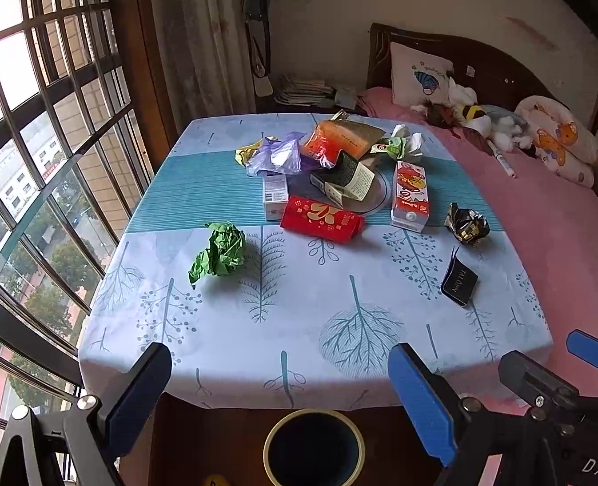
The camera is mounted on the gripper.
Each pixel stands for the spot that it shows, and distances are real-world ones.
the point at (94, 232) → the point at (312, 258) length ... 61 centimeters.
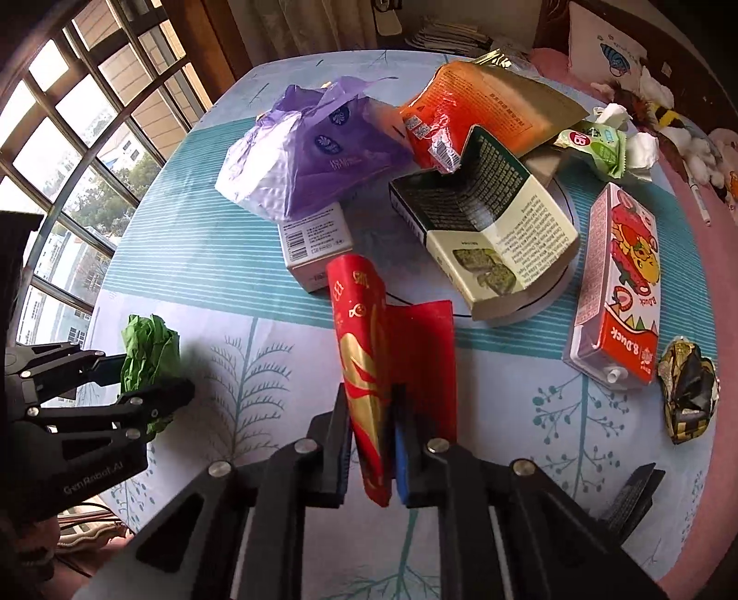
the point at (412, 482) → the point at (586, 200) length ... 25 centimeters.
